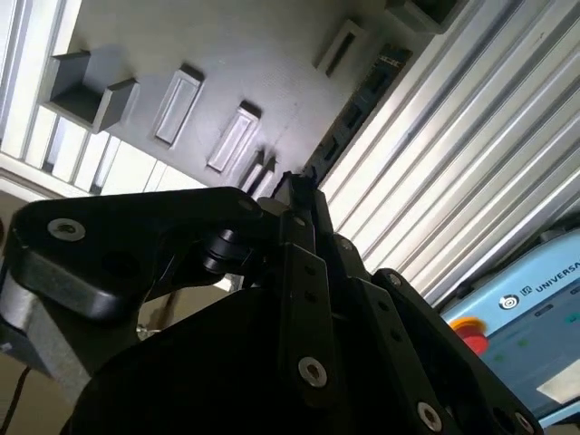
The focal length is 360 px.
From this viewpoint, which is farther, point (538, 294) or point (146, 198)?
point (538, 294)

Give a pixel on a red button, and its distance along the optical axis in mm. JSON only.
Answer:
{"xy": [467, 331], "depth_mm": 326}

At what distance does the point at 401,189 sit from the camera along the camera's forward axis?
305 millimetres

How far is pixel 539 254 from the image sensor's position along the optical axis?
302 millimetres

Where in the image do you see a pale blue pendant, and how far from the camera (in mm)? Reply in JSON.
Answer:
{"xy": [535, 300], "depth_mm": 321}

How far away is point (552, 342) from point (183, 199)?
0.41 metres

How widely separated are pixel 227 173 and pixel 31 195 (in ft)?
0.57

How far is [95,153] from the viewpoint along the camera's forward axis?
11.27 inches

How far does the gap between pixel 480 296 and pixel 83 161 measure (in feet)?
1.19

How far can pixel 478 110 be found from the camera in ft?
0.89

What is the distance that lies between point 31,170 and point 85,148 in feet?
0.18

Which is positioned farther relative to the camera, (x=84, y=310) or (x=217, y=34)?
(x=217, y=34)

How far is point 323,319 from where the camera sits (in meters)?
0.08

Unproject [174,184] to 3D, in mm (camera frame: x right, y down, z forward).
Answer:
(-96, -27, 299)

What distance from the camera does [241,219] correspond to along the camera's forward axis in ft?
0.33

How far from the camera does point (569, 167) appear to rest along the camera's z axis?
294 mm

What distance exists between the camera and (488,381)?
8.4 cm

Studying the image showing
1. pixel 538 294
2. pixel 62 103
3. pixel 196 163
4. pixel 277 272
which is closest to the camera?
pixel 277 272

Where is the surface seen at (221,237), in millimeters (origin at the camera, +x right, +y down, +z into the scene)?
(-19, 6, 102)
